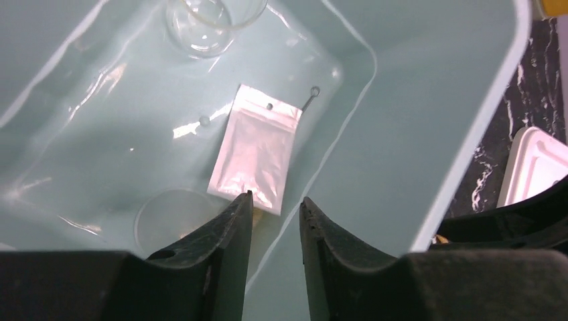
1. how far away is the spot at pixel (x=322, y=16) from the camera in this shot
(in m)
Looks like 0.23 meters.
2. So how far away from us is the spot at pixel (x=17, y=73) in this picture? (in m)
0.14 meters.
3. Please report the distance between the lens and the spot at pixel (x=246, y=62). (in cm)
Roughly 24 centimeters from the viewpoint.
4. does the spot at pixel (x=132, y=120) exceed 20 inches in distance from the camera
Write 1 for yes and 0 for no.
0
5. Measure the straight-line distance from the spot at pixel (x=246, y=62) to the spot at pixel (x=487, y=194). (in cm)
About 38 centimeters apart.
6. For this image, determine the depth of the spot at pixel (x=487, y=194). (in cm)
I'd say 40 centimeters.
